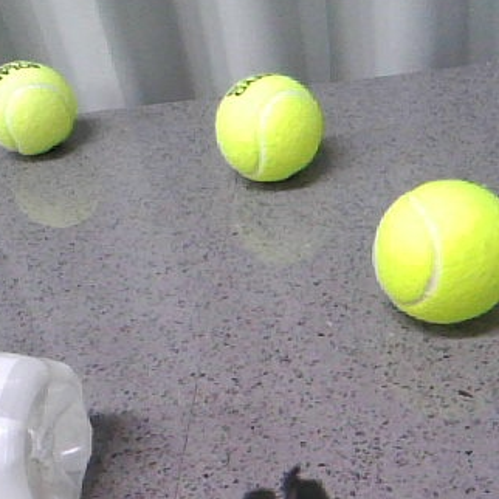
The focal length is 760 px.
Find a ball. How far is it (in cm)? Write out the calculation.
Pixel: (450, 244)
Opposite edges: (447, 180), (447, 323)
Span in the image = 323 - 180 = 143 px
Physical span ≈ 6.5 cm
Depth = focal length · physical span / span in the image = 760 · 6.5 / 143 = 34.5 cm
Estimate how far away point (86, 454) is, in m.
0.313
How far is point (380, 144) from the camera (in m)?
0.521
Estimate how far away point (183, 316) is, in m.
0.405
